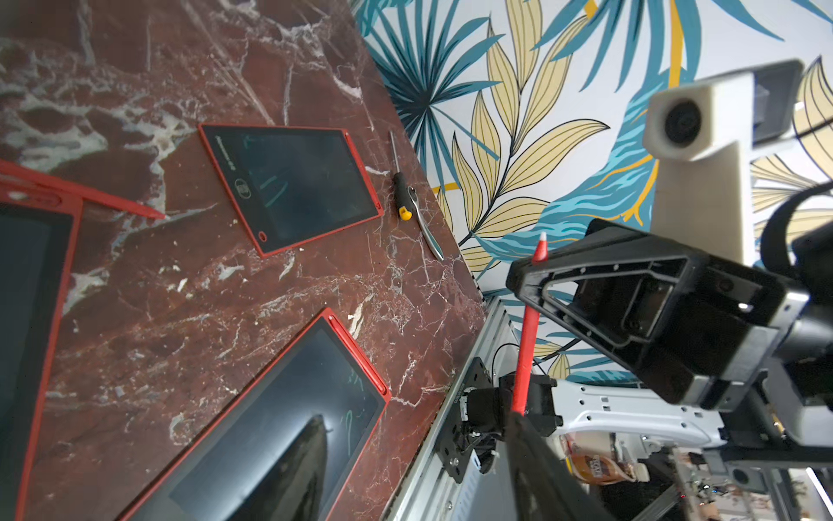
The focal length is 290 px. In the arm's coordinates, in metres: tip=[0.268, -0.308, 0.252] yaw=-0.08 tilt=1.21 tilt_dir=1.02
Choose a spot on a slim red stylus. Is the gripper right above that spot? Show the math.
Slim red stylus: at (526, 356)
Spot straight below the gripper: (183, 433)
Gap right in the picture ≈ 0.094 m
Gap up in the picture ≈ 0.035 m
Picture right, in the arm's axes = (cos(yaw), sin(yaw)) = (cos(-0.08), sin(-0.08)) = (0.997, -0.080)
Picture up, in the arm's axes = (-sin(yaw), cos(yaw)) = (0.080, 0.997)
Move = gap right × picture right + gap up × picture up = 0.094 × (0.997, -0.080) + 0.035 × (0.080, 0.997) = (0.097, 0.027) m
Goal = tip + move = (0.268, -0.308) + (0.097, 0.027) = (0.365, -0.281) m
Distance to move = √(0.097² + 0.027²) = 0.101 m
Lined up (within 0.02 m)? 0.101 ≥ 0.02, so no
